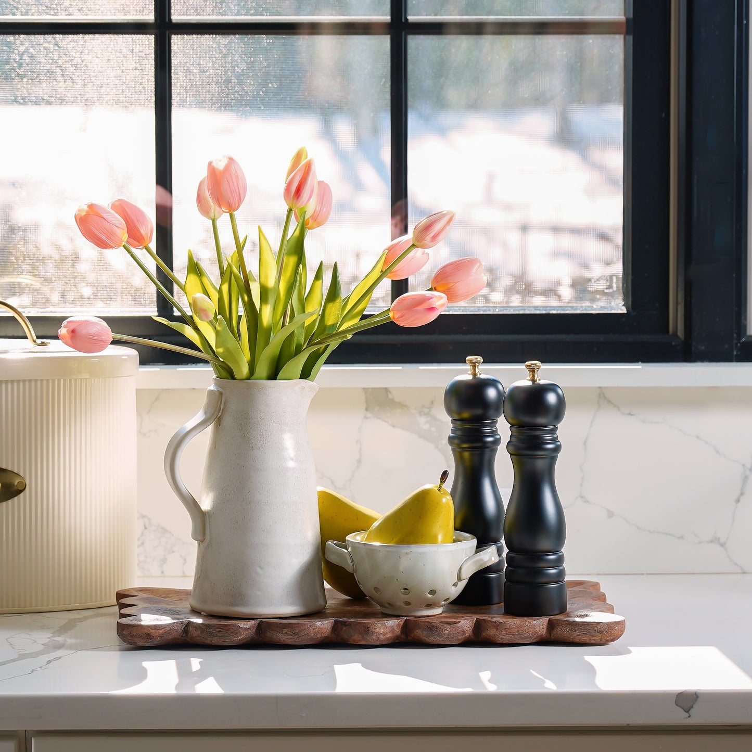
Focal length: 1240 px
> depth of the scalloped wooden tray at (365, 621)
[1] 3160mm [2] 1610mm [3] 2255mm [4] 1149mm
[4]
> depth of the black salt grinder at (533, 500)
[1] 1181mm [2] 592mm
[1]
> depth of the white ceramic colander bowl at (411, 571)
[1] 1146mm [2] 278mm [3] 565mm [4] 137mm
[1]
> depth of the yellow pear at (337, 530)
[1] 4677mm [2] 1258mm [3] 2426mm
[2]
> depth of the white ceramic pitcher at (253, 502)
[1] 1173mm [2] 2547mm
[1]
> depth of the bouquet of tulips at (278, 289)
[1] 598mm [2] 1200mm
[2]
